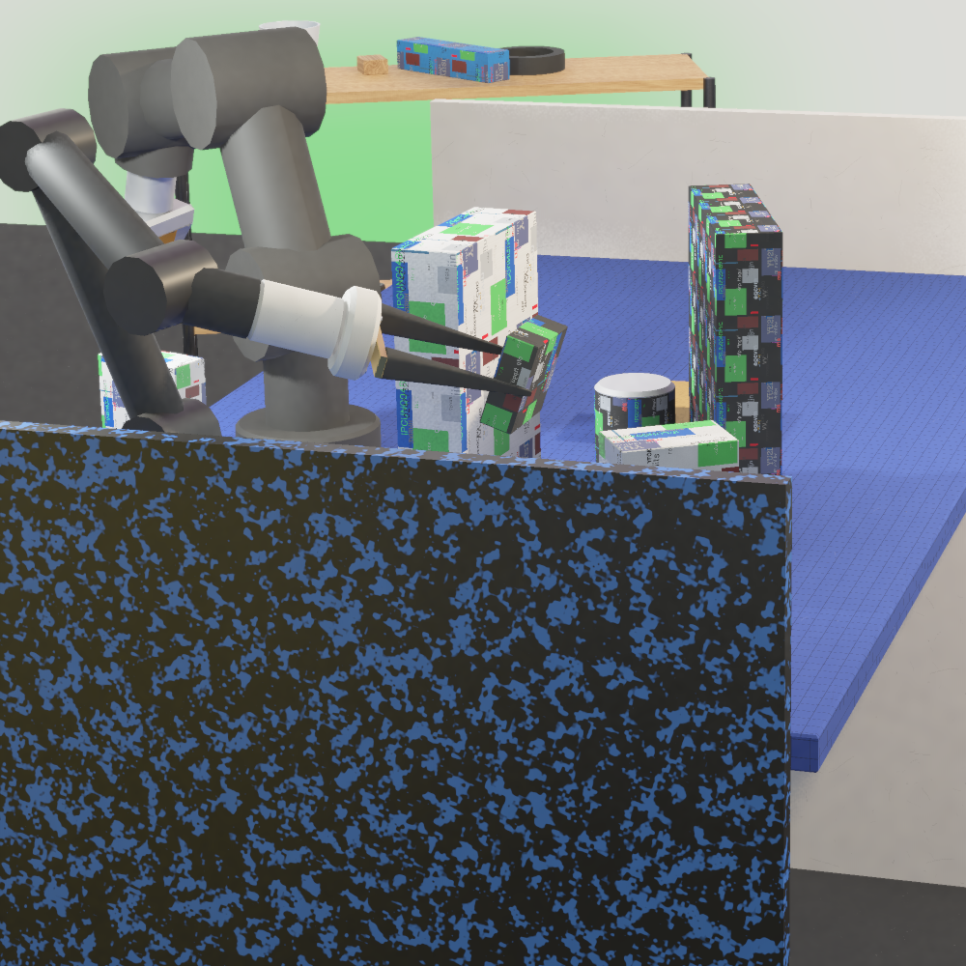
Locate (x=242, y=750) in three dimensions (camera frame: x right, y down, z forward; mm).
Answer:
(-175, 195, 2235)

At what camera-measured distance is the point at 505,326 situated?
264.6 centimetres

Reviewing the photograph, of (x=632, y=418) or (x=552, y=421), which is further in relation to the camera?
(x=552, y=421)

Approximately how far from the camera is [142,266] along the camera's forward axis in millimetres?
2261

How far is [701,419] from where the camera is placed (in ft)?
8.957

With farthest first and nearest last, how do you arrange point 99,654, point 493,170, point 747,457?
point 493,170, point 747,457, point 99,654

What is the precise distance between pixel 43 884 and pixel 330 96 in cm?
196.3

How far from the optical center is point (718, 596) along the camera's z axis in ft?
6.832

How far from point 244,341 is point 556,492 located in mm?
902

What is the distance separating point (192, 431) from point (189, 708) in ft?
1.246

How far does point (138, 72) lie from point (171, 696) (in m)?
1.084

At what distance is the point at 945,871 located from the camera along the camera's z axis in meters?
3.882

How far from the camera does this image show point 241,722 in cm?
222.8

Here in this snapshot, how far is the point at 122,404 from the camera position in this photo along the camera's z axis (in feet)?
8.753

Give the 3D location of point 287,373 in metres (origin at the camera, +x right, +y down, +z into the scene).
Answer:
(-0.188, -0.105, 2.933)

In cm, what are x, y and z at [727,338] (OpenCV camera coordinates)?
(20.8, -12.3, 260.1)

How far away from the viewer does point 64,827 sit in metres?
2.303

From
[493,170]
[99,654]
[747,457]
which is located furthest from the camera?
[493,170]

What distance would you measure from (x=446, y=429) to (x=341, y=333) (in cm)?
29.4

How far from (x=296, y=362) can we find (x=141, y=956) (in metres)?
0.779

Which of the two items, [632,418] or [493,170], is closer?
[632,418]

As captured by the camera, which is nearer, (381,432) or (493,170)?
(381,432)

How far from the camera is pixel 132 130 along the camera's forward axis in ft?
10.325
